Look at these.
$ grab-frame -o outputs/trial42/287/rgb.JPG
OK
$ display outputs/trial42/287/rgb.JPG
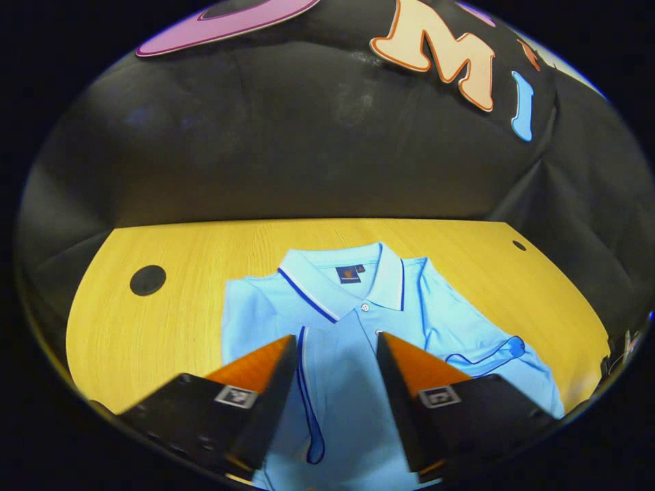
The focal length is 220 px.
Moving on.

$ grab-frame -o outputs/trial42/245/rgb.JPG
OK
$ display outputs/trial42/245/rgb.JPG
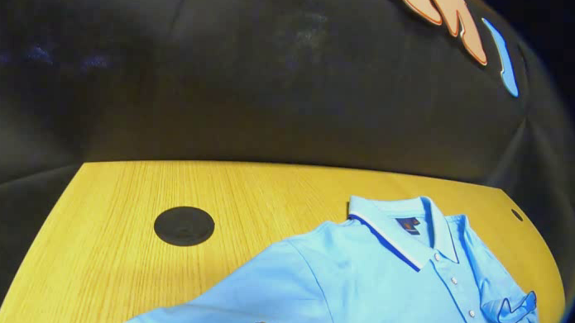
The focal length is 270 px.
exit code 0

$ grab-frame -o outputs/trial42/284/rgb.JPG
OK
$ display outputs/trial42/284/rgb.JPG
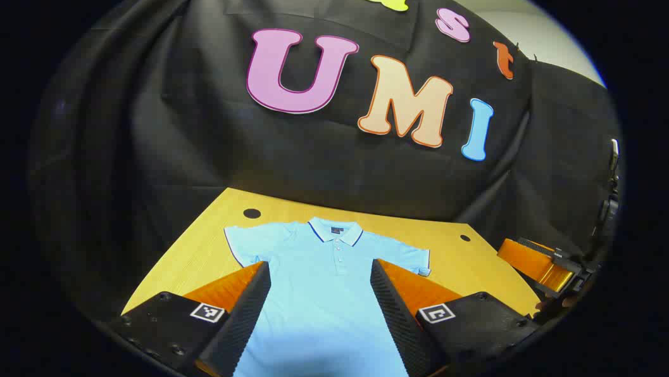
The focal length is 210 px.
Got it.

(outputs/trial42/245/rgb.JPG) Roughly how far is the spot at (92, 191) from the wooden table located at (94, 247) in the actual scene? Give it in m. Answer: 0.085
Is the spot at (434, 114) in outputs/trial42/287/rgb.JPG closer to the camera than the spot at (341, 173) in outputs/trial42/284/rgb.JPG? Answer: yes
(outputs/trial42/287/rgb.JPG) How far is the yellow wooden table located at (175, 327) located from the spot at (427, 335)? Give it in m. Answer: 0.246
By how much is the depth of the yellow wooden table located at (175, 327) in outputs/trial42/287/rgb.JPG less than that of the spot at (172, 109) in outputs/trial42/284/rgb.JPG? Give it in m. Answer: 0.307
